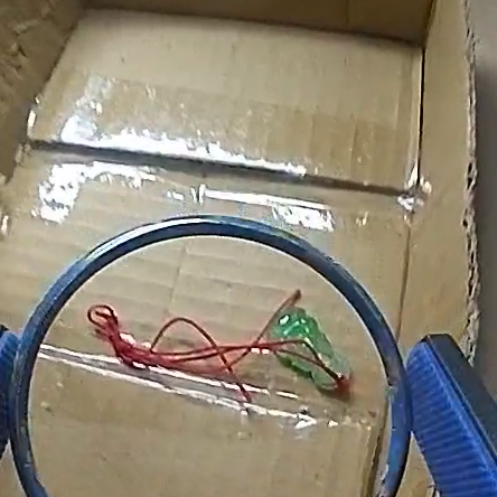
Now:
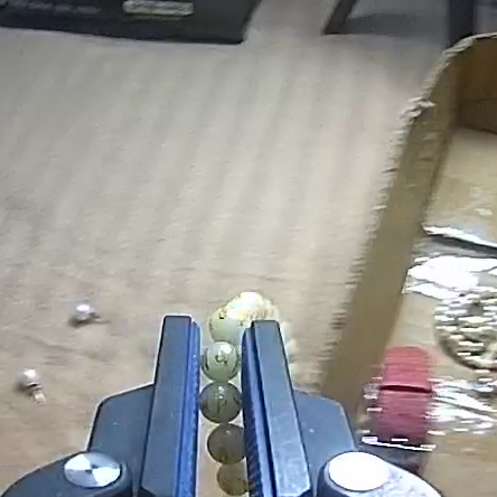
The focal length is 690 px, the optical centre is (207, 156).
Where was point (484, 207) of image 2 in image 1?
[96, 101]
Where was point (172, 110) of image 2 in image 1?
out of view
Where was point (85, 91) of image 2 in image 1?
out of view
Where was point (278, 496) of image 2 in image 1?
on the gripper
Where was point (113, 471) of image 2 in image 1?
on the gripper
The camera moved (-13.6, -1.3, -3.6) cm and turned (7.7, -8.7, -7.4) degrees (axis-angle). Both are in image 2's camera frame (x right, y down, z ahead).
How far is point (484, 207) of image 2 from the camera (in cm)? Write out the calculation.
In image 1: (96, 101)
Lens distortion: too large to triangulate
Depth by eye ≈ 31.9 cm
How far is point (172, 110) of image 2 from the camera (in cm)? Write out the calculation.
In image 1: out of view, so can't triangulate
Depth by eye ≈ 40.9 cm
